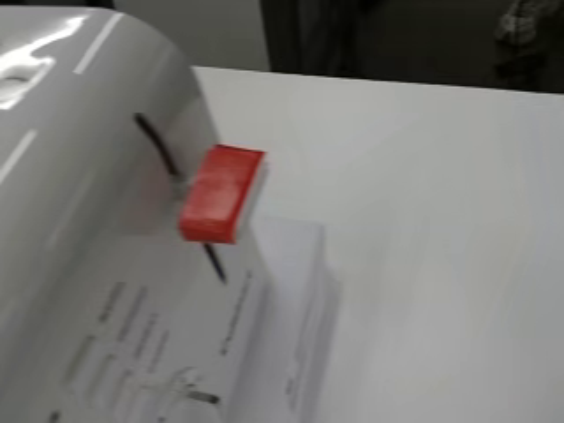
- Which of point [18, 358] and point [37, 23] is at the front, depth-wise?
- point [18, 358]
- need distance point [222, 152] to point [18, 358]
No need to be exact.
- Looks like 89 mm.
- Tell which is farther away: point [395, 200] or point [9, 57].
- Point [395, 200] is more distant.
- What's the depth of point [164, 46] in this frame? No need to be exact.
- The camera is 172 mm from point [164, 46].
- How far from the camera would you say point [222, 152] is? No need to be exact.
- About 181 mm.
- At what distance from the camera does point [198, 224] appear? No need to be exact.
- 166 mm or so.
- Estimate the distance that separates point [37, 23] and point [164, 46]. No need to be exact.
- Best guess: 39 mm.
